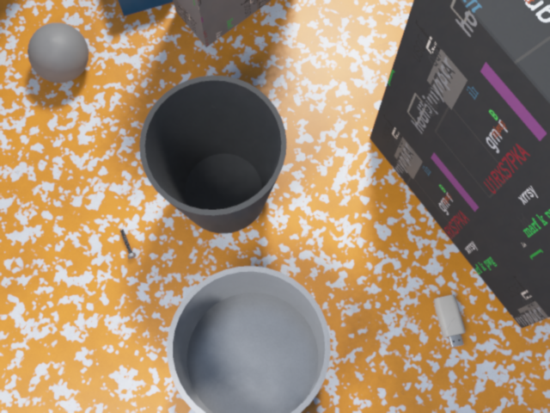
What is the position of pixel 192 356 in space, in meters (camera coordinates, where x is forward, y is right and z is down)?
(0.531, -0.052, 0.094)

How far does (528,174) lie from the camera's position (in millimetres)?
392

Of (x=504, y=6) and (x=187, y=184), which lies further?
(x=187, y=184)

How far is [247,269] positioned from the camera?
468 millimetres

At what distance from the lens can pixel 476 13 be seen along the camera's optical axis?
346 millimetres

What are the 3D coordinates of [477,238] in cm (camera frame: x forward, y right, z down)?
(50.7, 12.1, 1.9)

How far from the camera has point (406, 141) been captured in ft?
1.672

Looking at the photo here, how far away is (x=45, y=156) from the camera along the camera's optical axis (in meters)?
0.568

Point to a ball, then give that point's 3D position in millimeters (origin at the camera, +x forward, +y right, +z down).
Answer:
(58, 52), at (546, -140, -99)

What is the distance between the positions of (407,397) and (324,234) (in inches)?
4.57

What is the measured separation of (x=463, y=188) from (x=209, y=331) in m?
0.182

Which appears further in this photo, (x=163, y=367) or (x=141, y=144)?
(x=163, y=367)

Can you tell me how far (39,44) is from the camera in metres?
0.547

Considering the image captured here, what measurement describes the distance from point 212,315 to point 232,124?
12.2 centimetres

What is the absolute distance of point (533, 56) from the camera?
34.1 cm

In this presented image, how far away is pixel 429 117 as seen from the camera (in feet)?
1.494

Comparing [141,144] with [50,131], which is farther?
[50,131]

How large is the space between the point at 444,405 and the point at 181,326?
0.174 m
